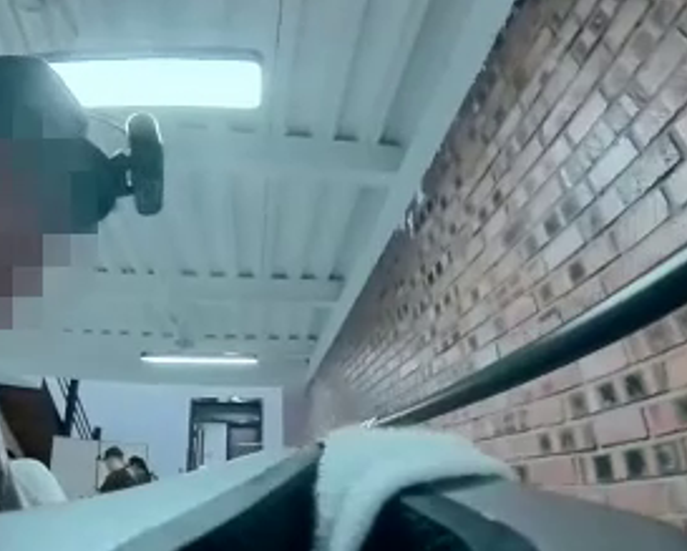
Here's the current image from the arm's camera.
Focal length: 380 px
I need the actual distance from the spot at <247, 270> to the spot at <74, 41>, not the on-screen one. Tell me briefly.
About 201cm apart.
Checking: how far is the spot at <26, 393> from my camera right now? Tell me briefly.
That's 522cm.
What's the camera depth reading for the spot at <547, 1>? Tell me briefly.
I'd estimate 71cm.
